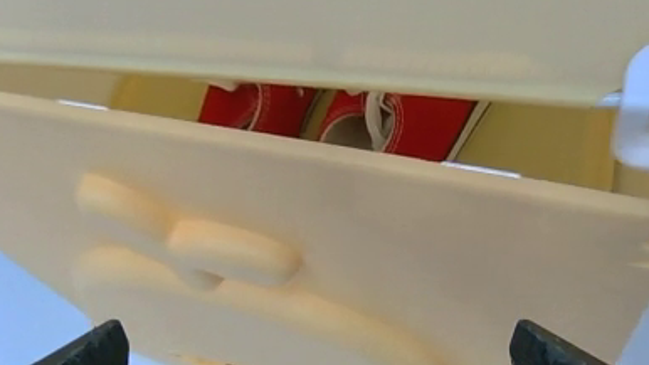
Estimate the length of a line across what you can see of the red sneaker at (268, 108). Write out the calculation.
Physical size ≈ 6.8 cm
Endpoints: (204, 100), (308, 113)
Size in the image = √((308 - 204)² + (113 - 100)²) = 105 px
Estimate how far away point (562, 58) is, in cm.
16.5
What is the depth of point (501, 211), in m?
0.172
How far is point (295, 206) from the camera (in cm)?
21.0
